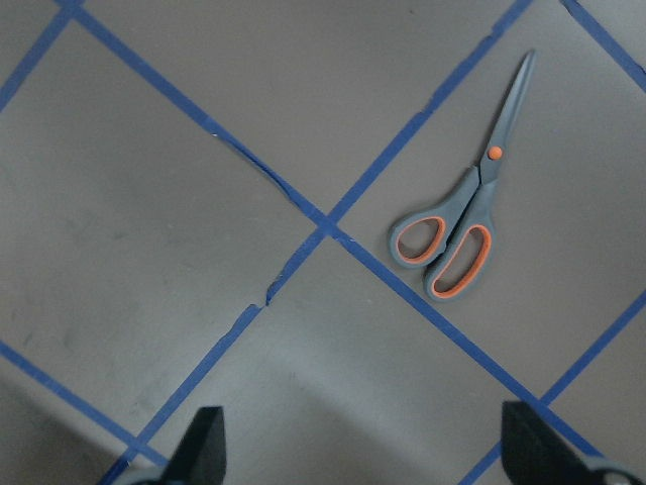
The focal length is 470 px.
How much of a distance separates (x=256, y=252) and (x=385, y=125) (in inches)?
5.38

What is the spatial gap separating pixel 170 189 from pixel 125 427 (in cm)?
19.9

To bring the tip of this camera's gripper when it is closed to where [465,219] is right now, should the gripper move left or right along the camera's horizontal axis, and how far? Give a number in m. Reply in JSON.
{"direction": "right", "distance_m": 0.096}

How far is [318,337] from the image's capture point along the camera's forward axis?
0.378 m

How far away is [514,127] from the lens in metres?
0.356

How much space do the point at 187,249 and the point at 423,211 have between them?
0.183 m

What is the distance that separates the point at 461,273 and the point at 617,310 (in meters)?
0.135

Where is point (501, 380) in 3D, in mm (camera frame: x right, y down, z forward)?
(147, 113, 391)

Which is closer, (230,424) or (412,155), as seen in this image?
(412,155)

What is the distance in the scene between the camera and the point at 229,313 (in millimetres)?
371

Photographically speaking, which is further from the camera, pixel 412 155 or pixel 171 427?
pixel 171 427

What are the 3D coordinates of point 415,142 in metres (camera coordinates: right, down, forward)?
(0.069, -0.077, 0.355)

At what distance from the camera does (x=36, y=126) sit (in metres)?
0.340

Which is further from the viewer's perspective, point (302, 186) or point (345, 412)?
point (345, 412)

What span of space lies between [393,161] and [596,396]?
0.871ft

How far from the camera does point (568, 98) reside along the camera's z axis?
0.354 meters

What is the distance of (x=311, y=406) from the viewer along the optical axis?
0.388m

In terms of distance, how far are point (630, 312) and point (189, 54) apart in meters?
0.402

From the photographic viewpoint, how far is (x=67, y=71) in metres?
0.334

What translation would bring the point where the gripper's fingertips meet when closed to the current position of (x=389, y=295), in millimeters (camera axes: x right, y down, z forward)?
(39, -17, 214)

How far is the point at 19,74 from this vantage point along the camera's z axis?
0.333 meters

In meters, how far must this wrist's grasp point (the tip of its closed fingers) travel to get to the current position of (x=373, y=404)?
0.243

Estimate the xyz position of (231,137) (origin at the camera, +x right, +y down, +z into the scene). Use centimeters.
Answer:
(-6.9, -7.9, 34.8)

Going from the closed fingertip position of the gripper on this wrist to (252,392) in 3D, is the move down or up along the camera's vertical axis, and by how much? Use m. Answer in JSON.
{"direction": "down", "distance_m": 0.063}

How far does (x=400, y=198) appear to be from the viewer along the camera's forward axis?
36.2cm
